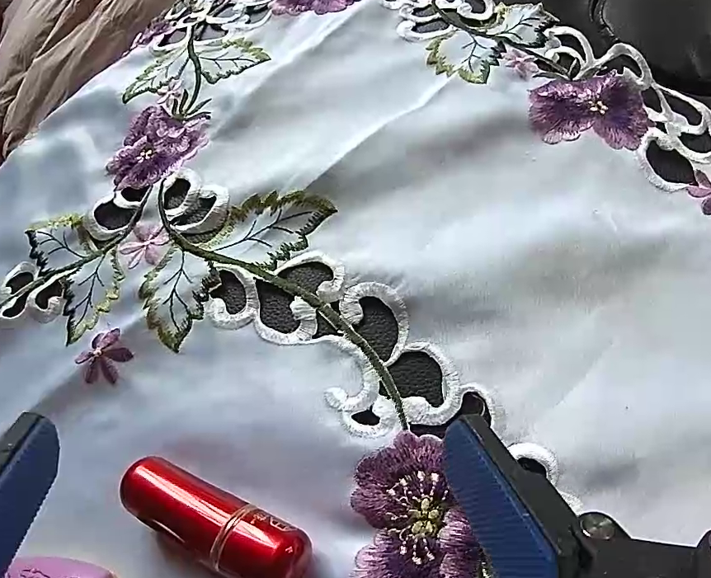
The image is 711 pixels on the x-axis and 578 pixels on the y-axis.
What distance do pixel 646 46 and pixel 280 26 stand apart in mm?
221

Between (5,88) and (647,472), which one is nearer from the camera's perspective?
(647,472)

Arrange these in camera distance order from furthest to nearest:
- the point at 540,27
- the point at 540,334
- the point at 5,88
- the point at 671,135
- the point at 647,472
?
the point at 5,88, the point at 540,27, the point at 671,135, the point at 540,334, the point at 647,472

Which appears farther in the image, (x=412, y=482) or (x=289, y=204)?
(x=289, y=204)

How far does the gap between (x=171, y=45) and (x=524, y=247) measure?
264 mm

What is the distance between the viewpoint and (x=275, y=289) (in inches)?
8.13

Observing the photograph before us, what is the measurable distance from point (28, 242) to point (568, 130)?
295 millimetres

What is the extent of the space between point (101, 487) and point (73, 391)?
0.162ft

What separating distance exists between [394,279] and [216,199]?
97 mm

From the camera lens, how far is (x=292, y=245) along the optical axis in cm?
21.3

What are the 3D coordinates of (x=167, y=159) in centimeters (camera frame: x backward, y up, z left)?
(-25.5, 7.1, 10.1)

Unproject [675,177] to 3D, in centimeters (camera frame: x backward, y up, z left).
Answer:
(-18.6, 4.5, -14.3)

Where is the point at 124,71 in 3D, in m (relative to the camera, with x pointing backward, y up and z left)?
(-0.303, 0.153, 0.155)

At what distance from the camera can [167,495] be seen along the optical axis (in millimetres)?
154

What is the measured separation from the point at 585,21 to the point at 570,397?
0.208m

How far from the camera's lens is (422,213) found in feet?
0.674

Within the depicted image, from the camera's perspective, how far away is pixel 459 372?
0.574 ft

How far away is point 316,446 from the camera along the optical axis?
173 mm

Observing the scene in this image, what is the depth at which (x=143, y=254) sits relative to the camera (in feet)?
0.755

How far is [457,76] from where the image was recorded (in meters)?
0.234

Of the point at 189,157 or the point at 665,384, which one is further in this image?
the point at 189,157

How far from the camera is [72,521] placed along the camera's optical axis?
175mm

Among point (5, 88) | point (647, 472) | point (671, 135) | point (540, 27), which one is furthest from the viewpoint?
point (5, 88)
